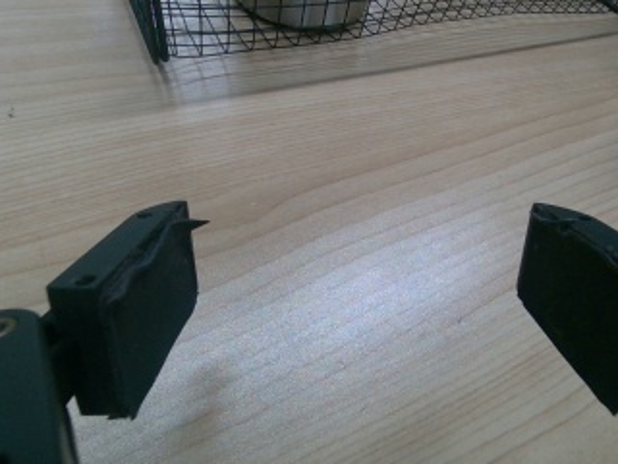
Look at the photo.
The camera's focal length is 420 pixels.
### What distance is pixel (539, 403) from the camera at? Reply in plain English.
I'd say 5.6 inches.

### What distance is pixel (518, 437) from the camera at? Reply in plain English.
I'd say 5.3 inches.

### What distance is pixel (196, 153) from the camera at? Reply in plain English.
I'd say 7.3 inches.

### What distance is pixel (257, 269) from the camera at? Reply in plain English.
I'd say 6.2 inches.

